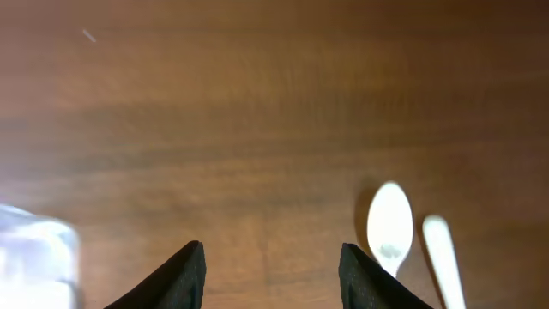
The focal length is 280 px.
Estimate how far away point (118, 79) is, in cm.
24.0
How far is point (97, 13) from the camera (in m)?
0.257
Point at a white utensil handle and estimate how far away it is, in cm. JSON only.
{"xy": [437, 235], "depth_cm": 22.9}
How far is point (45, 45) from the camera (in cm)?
24.1
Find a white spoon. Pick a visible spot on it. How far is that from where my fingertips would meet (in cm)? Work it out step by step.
Where the fingertips would meet: at (271, 255), depth ≈ 9.5 cm
White spoon: at (389, 231), depth ≈ 22.0 cm
Forward = object depth − fingertip depth = 22.0 − 9.5 = 12.5 cm
Right of the fingertips ≈ 9.4 cm
Down from the fingertips ≈ 2.7 cm
Distance = √(forward² + right² + down²) = √(12.5² + 9.4² + 2.7²) = 15.9 cm
